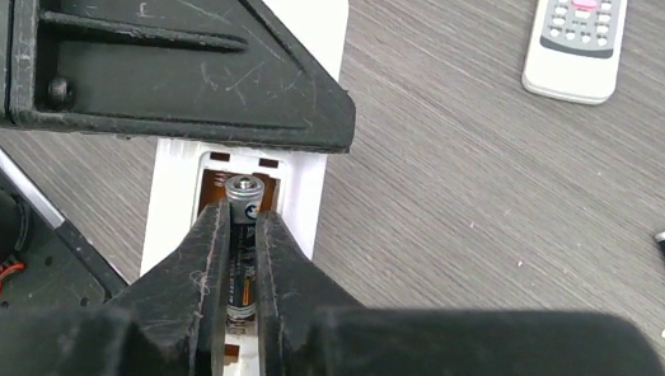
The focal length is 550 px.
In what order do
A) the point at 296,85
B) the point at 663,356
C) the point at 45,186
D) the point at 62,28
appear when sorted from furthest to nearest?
the point at 45,186 > the point at 663,356 > the point at 296,85 > the point at 62,28

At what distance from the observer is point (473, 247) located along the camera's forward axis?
35.4 cm

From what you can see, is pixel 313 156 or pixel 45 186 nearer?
pixel 313 156

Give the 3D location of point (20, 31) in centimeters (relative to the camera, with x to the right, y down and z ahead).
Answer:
(-6.5, -3.3, 10.5)

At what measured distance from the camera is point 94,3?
0.395 ft

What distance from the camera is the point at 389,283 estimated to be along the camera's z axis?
13.67 inches

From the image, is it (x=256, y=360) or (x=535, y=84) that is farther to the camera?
(x=535, y=84)

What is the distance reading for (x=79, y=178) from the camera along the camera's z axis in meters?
0.379

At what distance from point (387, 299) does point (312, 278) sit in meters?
0.255

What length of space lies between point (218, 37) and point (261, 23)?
1.2cm

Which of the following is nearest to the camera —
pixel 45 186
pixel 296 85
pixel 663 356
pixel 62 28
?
pixel 62 28

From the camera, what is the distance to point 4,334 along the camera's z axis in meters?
0.031

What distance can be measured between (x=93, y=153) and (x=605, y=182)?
0.344 metres

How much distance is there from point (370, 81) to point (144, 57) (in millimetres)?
284

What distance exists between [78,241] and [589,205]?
0.331 metres

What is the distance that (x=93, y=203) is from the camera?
0.372 meters

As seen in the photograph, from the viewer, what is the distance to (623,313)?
13.35 inches

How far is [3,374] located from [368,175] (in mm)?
346

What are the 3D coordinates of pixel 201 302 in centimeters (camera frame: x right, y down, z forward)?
(-2.0, 1.8, 8.3)

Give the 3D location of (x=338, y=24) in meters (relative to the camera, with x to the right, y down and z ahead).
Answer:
(0.002, -0.046, 0.153)

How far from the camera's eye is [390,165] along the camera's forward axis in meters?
0.374

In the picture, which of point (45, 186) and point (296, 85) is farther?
point (45, 186)

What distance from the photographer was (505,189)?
14.39 inches
